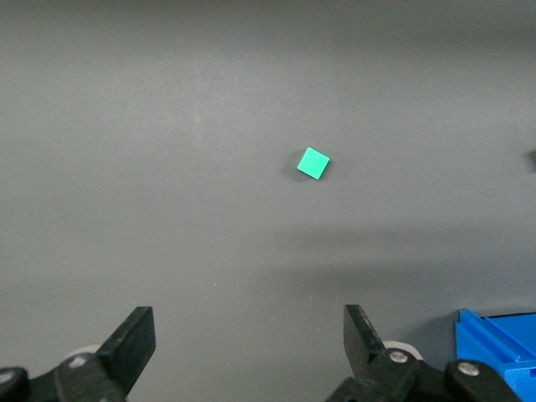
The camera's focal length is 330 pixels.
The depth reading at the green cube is 477 mm.
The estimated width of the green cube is 37 mm.
